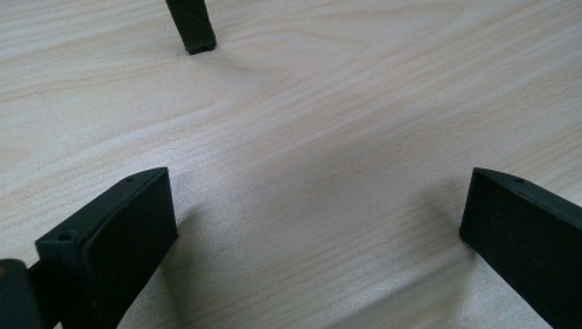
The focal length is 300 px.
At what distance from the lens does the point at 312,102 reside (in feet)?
0.412

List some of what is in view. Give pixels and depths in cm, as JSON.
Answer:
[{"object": "black table leg", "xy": [191, 25], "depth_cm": 12.4}]

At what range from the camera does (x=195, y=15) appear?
121mm

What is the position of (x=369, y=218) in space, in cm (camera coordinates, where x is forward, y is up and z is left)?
(10.3, -1.9, -2.7)

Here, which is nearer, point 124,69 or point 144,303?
point 144,303

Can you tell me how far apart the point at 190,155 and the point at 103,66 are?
2.54 inches

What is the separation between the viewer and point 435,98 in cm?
12.8

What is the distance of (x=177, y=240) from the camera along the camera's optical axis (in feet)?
0.323

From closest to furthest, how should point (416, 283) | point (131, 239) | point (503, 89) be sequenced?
1. point (131, 239)
2. point (416, 283)
3. point (503, 89)

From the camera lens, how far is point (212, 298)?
0.091 meters

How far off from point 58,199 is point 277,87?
9.3 centimetres

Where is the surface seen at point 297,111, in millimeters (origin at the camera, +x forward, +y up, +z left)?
(123, 22, -2)

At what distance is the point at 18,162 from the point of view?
4.38 inches

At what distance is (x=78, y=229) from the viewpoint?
61 mm

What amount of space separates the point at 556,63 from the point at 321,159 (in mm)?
123

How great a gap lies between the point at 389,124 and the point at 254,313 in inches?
3.38

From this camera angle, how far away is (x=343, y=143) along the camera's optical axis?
0.383 ft

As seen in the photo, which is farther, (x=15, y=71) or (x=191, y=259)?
(x=15, y=71)
